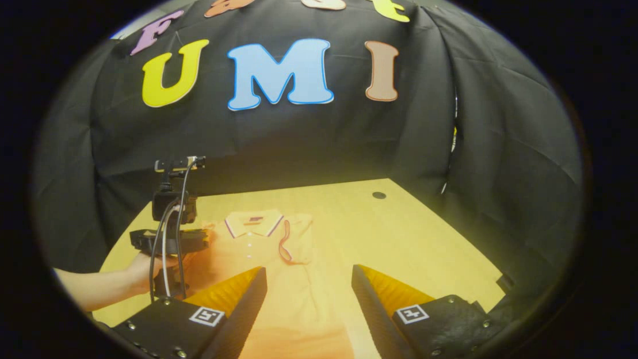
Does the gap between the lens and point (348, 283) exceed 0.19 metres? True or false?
true
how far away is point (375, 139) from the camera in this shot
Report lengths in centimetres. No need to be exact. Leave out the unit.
71
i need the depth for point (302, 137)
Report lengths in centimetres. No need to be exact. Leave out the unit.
63
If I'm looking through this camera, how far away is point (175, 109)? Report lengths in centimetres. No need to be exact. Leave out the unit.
45
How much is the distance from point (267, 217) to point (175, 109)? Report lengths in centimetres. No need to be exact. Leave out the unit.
55
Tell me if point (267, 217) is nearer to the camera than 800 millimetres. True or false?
true
